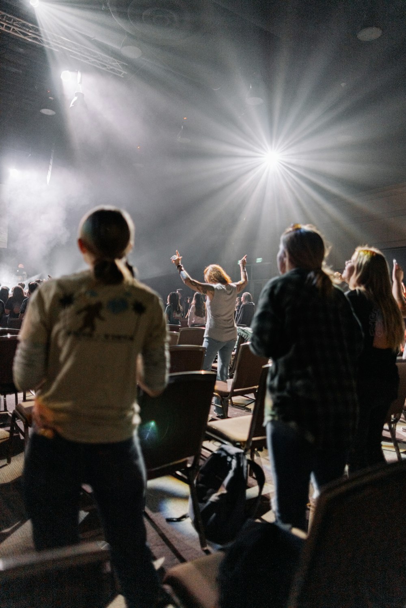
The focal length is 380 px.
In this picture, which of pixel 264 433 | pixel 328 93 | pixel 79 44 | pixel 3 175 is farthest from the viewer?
pixel 3 175

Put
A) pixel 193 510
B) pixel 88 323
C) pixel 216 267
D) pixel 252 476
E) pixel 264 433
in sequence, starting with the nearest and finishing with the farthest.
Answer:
pixel 88 323 < pixel 193 510 < pixel 264 433 < pixel 252 476 < pixel 216 267

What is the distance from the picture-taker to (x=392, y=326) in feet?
6.46

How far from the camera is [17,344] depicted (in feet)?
10.9

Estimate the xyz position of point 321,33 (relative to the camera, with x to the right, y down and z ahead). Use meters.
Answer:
(1.36, -3.10, 4.33)

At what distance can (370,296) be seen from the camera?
78.1 inches

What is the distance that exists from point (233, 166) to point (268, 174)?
991 mm

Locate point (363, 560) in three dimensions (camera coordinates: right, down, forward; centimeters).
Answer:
(36, 58, 86)

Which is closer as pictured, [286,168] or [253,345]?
[253,345]

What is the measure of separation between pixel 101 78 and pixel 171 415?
8.40 meters

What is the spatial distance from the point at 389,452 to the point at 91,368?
329 centimetres

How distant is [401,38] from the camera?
4234 millimetres

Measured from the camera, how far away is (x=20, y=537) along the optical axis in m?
2.04

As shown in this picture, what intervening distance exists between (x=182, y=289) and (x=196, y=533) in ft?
47.4

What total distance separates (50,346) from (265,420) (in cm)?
81

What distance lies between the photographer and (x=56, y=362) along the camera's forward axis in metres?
1.16

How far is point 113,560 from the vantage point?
1.21 meters

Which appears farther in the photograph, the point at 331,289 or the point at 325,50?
the point at 325,50

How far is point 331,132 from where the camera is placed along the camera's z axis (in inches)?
259

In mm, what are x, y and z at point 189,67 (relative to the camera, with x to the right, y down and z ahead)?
(-197, -3531, 5648)

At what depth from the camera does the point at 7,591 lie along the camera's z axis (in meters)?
0.72

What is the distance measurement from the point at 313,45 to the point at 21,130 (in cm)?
921

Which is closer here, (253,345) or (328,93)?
(253,345)
